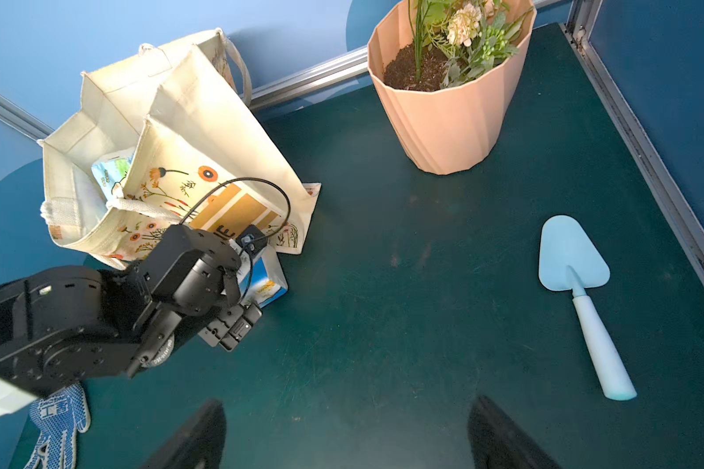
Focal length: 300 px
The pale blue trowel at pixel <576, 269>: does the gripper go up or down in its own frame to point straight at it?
Down
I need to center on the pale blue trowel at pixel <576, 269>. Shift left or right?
Right
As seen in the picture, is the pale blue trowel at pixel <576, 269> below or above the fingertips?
Above
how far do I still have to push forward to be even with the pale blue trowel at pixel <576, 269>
10.3 inches
